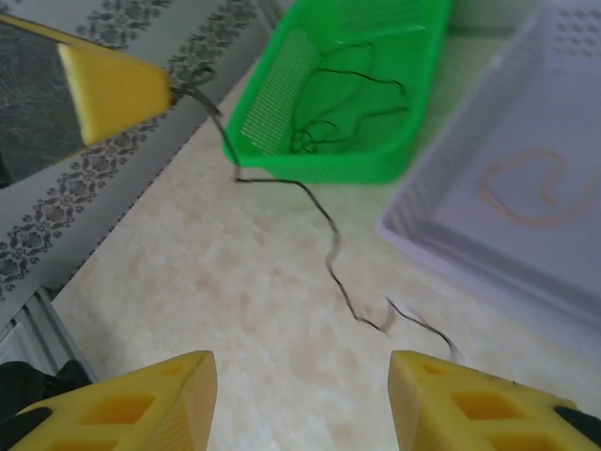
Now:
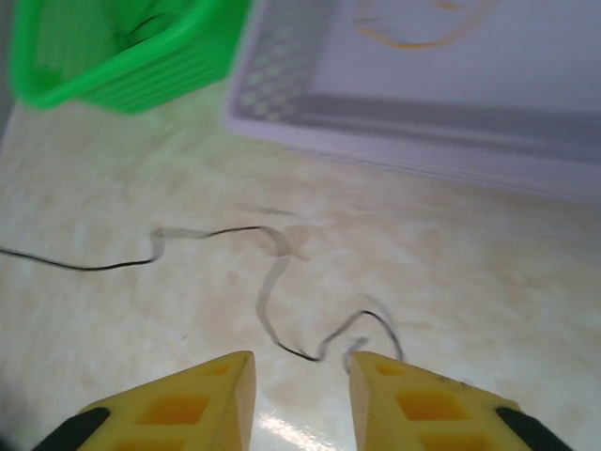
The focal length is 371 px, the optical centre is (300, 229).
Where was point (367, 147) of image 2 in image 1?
[473, 282]
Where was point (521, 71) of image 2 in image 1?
[591, 264]
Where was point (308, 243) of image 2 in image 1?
[396, 326]
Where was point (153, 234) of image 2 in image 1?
[273, 274]
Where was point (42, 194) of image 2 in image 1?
[191, 211]
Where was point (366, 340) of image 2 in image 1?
hidden
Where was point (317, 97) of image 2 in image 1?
[434, 225]
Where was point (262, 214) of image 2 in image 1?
[366, 292]
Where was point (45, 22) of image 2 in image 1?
[255, 106]
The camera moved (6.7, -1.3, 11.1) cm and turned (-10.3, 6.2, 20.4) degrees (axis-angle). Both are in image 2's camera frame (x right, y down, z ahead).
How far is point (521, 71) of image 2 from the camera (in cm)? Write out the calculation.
In image 1: (591, 264)
Lens distortion: small
Corrected for the turn = (591, 264) rotated by (10.3, -6.2, -20.4) degrees = (520, 107)
Shift in y = 107 - 71 = 36 px
Pixels from centre = 107 - 229 = -122 px
Depth = (focal length × move down - pixels from centre × move ahead) / shift = (371 × (-1.3) - (-122) × 11.1) / 36 = (-482.3 - (-1354.2)) / 36 = 871.9 / 36 = 24.2 cm
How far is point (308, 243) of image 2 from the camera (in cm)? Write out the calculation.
In image 1: (396, 326)
Lens distortion: small
Corrected for the turn = (396, 326) rotated by (10.3, -6.2, -20.4) degrees = (368, 227)
Shift in x = 368 - 308 = 60 px
Pixels from centre = 368 - 300 = 68 px
Depth = (focal length × move right - pixels from centre × move ahead) / shift = (371 × 6.7 - 68 × 11.1) / 60 = (2485.7 - 754.8) / 60 = 1730.9 / 60 = 28.8 cm
